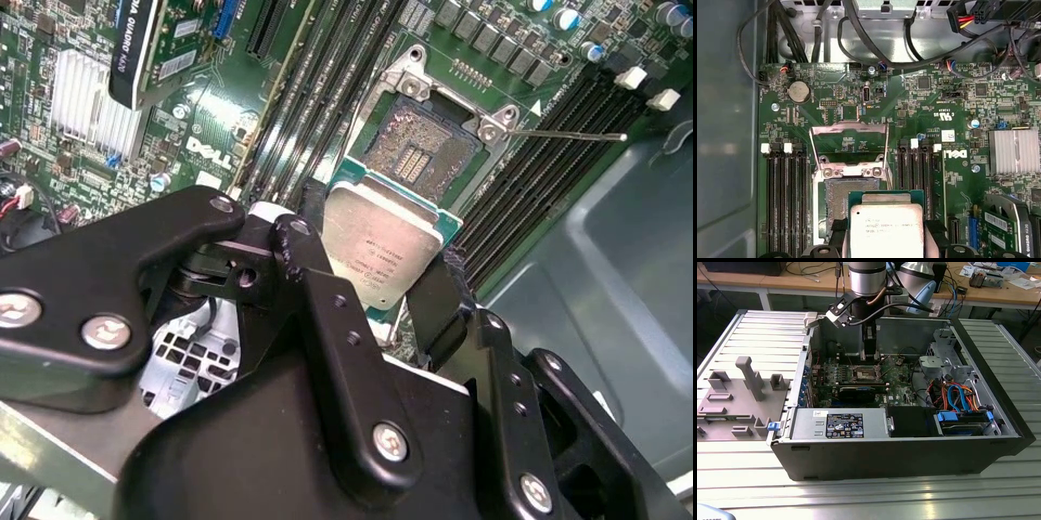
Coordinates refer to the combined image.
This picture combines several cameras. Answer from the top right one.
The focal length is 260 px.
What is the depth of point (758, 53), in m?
0.254
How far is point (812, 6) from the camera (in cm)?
26.7
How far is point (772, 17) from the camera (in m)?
0.272
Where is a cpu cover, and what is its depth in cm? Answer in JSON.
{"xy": [850, 159], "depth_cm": 25.0}
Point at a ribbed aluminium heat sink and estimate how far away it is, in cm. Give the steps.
Position in the image: (1015, 152)
Edges: (990, 152), (1040, 150)
Apparent size = sqrt((1040 - 990)^2 + (152 - 150)^2) = 50 px
Actual size ≈ 4.7 cm
Distance = focal length * actual size / apparent size = 260 * 4.7 / 50 = 24.4 cm
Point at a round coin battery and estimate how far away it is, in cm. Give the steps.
Position in the image: (798, 90)
Edges: (793, 81), (803, 101)
Apparent size = sqrt((803 - 793)^2 + (101 - 81)^2) = 22 px
Actual size ≈ 2.2 cm
Distance = focal length * actual size / apparent size = 260 * 2.2 / 22 = 26.0 cm
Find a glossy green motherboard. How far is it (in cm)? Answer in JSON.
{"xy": [956, 99], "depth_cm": 25.9}
